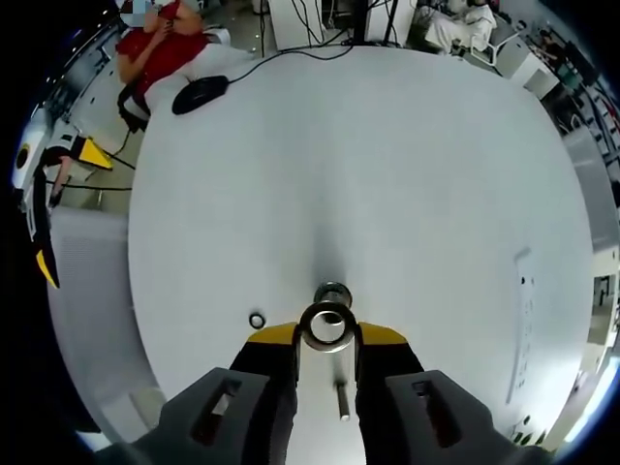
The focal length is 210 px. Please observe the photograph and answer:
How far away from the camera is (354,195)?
21.7cm

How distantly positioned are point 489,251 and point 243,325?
0.314 meters

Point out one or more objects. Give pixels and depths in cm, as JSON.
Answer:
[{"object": "large washer", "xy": [326, 325], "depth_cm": 19.3}, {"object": "large upright bolt", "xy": [331, 294], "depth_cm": 18.0}]

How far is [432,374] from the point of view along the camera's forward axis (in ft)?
0.171

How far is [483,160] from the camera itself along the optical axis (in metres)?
0.219

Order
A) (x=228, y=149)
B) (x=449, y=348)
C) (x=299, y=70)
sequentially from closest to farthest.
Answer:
1. (x=449, y=348)
2. (x=228, y=149)
3. (x=299, y=70)

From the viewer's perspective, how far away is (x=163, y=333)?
7.84 inches

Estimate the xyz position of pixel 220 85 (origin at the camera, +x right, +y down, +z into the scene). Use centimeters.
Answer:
(-16.1, -25.0, 24.4)

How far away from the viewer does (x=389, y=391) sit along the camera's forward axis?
0.049 meters

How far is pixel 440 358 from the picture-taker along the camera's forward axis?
181 mm

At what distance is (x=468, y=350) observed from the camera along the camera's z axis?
18.0cm

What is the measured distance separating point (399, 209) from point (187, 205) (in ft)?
0.845

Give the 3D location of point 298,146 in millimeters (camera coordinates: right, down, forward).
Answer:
(-23, -108, 229)

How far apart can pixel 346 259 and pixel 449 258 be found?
12.3 centimetres

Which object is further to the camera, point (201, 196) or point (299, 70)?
point (299, 70)

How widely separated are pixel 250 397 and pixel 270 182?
212mm

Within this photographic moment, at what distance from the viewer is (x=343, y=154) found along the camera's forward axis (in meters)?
0.225
